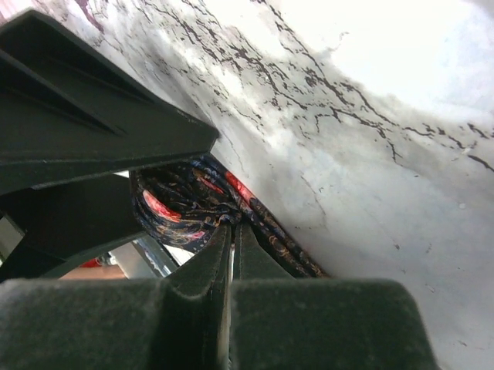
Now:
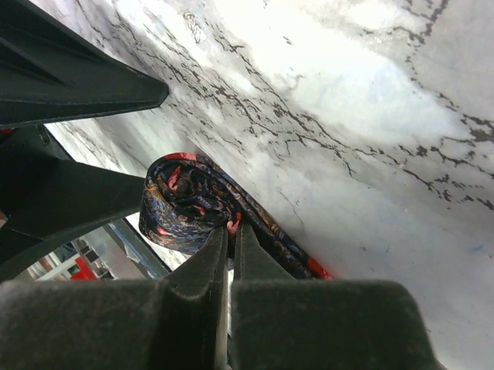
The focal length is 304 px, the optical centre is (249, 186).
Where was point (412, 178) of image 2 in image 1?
[479, 166]
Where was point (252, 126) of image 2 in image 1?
[275, 96]
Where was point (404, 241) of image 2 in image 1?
[451, 242]
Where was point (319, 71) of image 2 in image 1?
[373, 25]
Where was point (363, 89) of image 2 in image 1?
[431, 49]
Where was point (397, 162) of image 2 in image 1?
[462, 145]
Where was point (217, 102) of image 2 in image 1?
[235, 67]
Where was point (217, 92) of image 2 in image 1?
[236, 54]
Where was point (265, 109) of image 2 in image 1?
[294, 75]
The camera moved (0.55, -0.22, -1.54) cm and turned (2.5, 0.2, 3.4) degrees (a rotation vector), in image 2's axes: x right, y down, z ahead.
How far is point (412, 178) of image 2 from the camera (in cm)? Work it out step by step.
In image 1: (479, 166)
Lens distortion: small
Corrected for the turn = (479, 166) rotated by (-2.5, -0.2, -3.4) degrees = (475, 166)
Parallax in x = 475 - 412 = 63 px
Pixels from centre = 475 - 249 = 226 px
Depth = (focal length * move right - pixels from centre * move ahead) / parallax = (304 * 0.55 - 226 * (-1.54)) / 63 = (167.2 - (-348.04)) / 63 = 515.24 / 63 = 8.2 cm
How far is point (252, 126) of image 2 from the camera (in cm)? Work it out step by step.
In image 1: (275, 96)
Lens distortion: small
Corrected for the turn = (275, 96) rotated by (-2.5, -0.2, -3.4) degrees = (269, 109)
Parallax in x = 269 - 252 = 17 px
Pixels from centre = 269 - 249 = 20 px
Depth = (focal length * move right - pixels from centre * move ahead) / parallax = (304 * 0.55 - 20 * (-1.54)) / 17 = (167.2 - (-30.8)) / 17 = 198 / 17 = 11.6 cm
